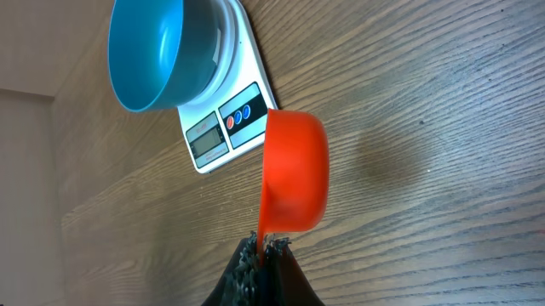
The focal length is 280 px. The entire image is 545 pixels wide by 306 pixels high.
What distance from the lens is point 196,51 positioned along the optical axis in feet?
0.880

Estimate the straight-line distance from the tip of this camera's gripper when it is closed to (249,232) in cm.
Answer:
24.9

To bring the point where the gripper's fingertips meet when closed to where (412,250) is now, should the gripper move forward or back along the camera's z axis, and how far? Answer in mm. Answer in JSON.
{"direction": "forward", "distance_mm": 127}

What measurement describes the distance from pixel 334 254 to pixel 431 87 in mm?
170

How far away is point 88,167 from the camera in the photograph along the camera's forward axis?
2.219ft

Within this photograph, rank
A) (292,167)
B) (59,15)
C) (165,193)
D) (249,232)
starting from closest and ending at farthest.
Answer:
(292,167)
(249,232)
(165,193)
(59,15)

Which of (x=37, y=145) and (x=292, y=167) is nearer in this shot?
(x=292, y=167)

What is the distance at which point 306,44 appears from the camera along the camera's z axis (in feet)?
0.939

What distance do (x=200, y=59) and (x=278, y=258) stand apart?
247 millimetres

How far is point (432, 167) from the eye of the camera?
0.702 ft

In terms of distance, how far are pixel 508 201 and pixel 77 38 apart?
84.4cm

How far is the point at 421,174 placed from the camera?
21.8 cm

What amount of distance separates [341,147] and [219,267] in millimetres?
235

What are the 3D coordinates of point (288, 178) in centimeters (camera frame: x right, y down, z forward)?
(0.6, 0.9, 9.6)

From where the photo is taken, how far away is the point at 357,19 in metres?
0.252

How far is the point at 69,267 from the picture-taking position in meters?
0.762

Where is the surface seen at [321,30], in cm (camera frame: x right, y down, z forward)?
(5.1, -12.2, 27.5)

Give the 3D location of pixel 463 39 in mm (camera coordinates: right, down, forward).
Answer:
(142, -83, 202)

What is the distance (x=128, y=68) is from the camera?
1.175 ft

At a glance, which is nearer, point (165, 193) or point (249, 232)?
point (249, 232)

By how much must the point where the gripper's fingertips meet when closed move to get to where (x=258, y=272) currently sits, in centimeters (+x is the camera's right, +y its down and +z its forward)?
(-0.3, -0.4, -2.5)

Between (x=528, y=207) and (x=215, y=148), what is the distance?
0.964 feet

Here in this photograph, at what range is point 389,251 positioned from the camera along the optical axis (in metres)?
0.233

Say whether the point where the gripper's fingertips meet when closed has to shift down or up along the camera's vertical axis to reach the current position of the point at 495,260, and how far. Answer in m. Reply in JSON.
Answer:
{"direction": "down", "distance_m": 0.041}

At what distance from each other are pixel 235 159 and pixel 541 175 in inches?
11.00

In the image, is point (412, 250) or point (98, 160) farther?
point (98, 160)

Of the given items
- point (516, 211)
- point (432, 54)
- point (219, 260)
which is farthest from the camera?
point (219, 260)
